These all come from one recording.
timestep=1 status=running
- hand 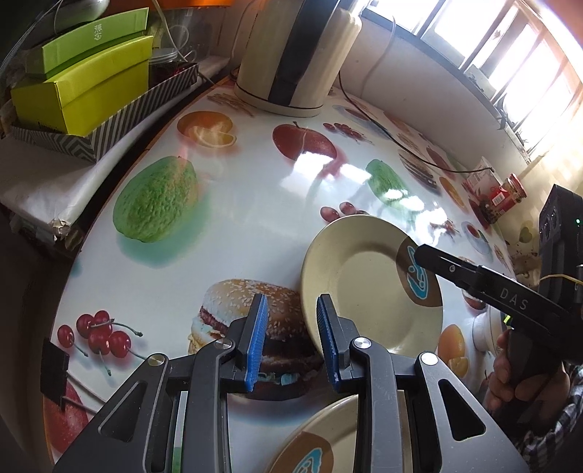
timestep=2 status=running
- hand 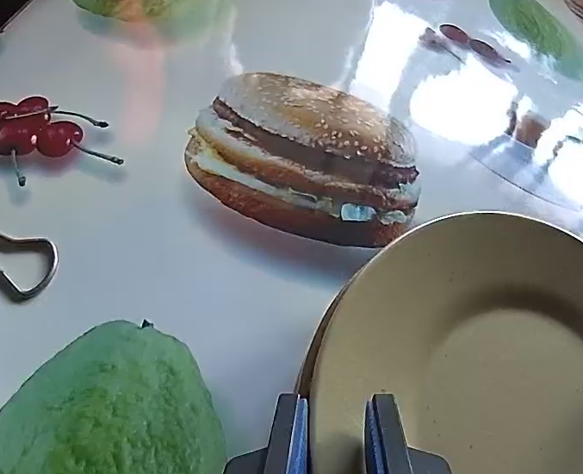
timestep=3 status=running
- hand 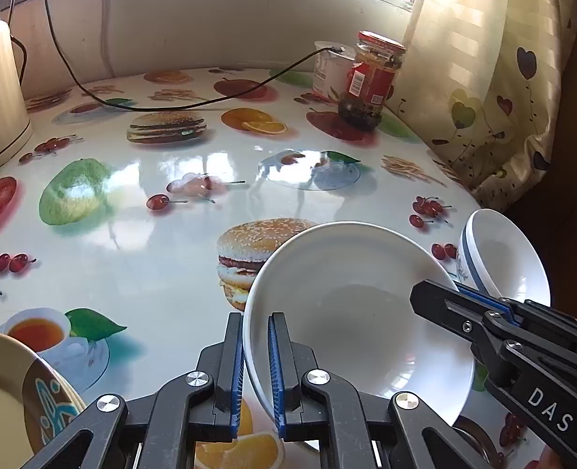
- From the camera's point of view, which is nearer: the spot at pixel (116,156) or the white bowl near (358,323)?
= white bowl near (358,323)
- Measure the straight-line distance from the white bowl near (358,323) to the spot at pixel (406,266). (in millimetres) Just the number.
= 41
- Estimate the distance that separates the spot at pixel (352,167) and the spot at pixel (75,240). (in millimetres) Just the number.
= 279
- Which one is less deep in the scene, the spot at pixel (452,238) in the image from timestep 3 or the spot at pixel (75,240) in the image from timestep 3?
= spot at pixel (75,240) in the image from timestep 3
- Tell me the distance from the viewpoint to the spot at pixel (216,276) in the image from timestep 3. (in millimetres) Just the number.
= 188
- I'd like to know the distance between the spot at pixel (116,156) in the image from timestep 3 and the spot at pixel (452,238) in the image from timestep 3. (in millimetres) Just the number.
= 356
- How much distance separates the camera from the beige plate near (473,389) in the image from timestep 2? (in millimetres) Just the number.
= 142
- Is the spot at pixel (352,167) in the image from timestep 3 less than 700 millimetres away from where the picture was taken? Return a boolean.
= True
